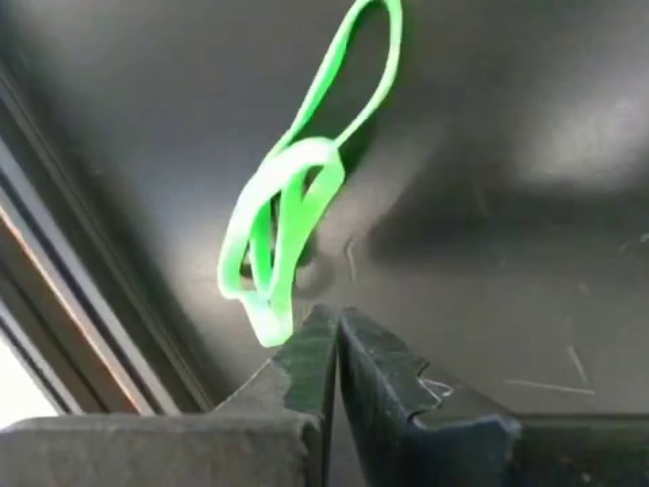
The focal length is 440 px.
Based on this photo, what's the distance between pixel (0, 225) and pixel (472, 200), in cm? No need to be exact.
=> 17 cm
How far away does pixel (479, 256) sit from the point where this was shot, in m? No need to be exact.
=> 0.11 m
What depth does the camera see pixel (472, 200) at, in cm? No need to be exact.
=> 10 cm
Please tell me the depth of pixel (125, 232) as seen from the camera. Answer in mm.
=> 144 mm
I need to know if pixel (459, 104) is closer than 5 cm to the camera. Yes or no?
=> no
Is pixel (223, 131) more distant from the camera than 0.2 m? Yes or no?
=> no
